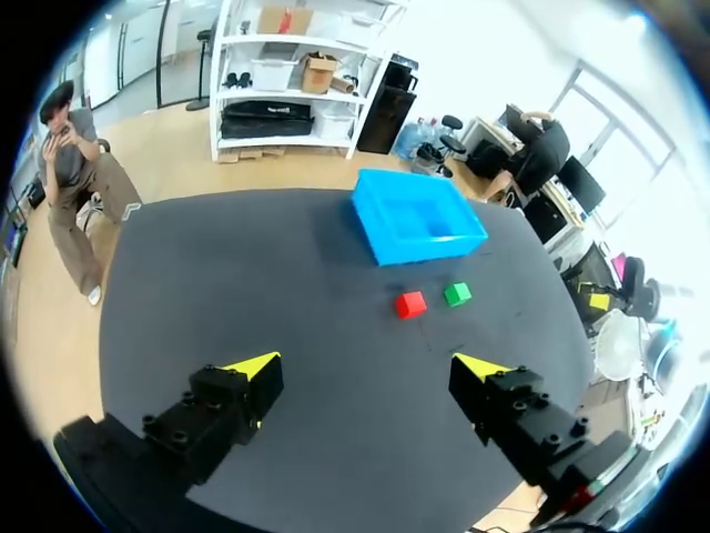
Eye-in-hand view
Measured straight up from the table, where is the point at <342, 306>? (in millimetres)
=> around 0 mm
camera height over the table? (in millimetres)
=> around 285 mm
